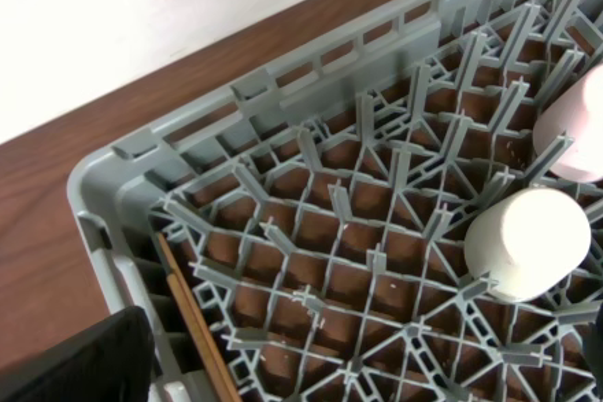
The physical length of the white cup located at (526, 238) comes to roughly 8.7 centimetres.
